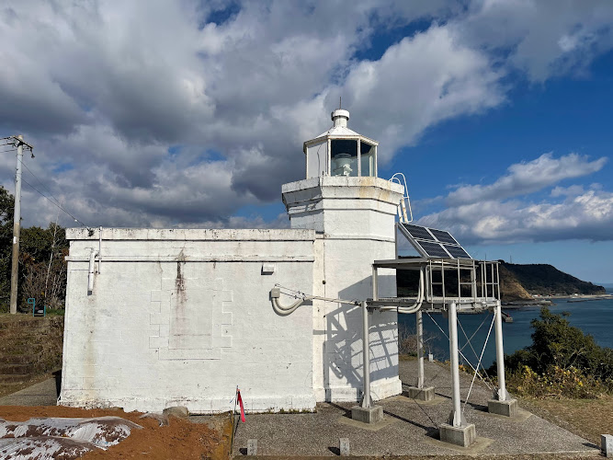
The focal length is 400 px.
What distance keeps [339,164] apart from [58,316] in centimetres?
1752

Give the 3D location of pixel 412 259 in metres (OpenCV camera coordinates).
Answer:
(3.29, 0.93, 12.54)

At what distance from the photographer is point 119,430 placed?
896 cm

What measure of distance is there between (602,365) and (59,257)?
136ft

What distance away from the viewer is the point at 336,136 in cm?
1543

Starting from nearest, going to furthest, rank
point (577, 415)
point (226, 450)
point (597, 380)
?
point (226, 450) → point (577, 415) → point (597, 380)

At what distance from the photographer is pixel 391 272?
15633 mm

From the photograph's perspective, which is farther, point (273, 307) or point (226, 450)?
point (273, 307)

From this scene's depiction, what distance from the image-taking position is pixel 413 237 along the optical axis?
43.6ft

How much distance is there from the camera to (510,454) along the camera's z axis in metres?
9.91

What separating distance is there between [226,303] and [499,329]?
30.4ft

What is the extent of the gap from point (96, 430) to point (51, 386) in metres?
9.48

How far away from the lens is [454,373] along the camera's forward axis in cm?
1114

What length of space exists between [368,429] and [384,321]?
4456 millimetres

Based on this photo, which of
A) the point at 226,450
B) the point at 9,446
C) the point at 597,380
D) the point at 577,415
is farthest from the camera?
the point at 597,380

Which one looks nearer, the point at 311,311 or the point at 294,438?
the point at 294,438

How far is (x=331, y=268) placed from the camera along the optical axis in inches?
584

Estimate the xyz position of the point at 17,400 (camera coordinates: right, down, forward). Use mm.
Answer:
(-10274, 6050, 14281)

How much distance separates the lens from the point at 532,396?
15422 mm

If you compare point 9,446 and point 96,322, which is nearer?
point 9,446

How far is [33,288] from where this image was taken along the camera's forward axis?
32.2 m

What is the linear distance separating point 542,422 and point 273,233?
33.8 feet

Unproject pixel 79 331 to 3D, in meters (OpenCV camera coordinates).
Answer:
(-7.60, 3.40, 13.48)
